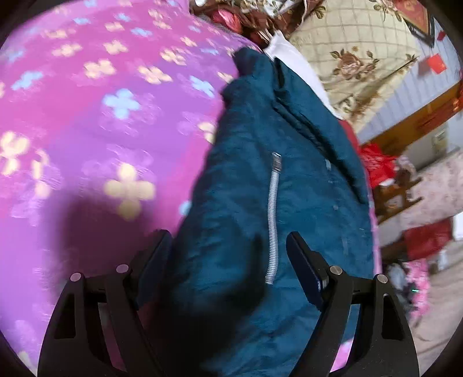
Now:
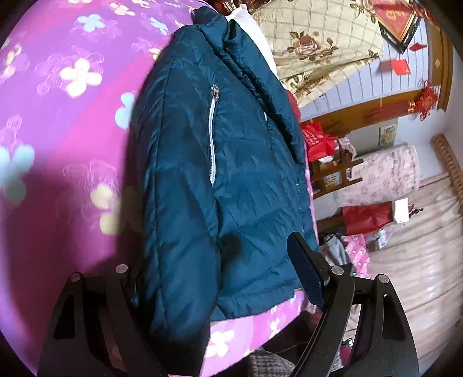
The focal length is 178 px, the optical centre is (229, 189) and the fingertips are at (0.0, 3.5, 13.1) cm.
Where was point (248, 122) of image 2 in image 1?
[313, 184]
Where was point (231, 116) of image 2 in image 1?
[297, 186]
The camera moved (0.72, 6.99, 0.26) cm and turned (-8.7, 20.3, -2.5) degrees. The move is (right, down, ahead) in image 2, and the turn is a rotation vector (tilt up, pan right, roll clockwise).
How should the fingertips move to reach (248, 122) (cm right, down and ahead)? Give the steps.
Same point in image 1: (313, 184)
Lens distortion: too large to triangulate
Estimated depth ≈ 25.7 cm
Right of the camera ≈ 3.0 cm
Down from the camera ≈ -10.2 cm
From the fingertips = (right, down, depth) − fingertips = (3.0, -10.2, 25.7) − (0.0, 3.5, 13.1) = (3.0, -13.7, 12.6) cm
Between the fingers? no
